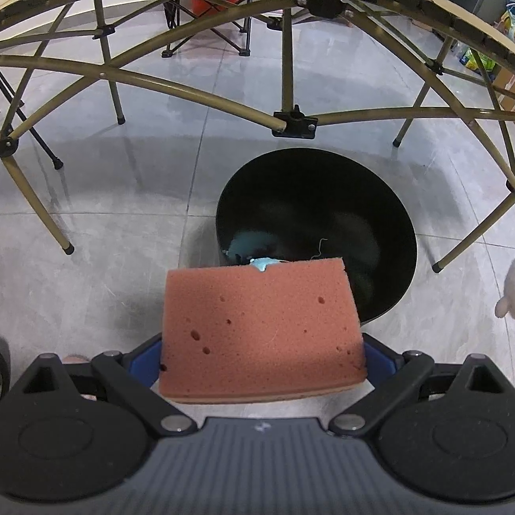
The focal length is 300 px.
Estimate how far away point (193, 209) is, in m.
0.61
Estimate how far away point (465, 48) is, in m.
1.46
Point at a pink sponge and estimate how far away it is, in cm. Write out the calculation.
Pixel: (260, 330)
Edge pixels: (162, 339), (360, 326)
Size in the image = √((360 − 162)² + (339 − 326)²) = 198 px
Real size ≈ 9.4 cm
Distance from the camera = focal length × real size / size in the image = 300 × 9.4 / 198 = 14.2 cm
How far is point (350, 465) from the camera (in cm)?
4.6
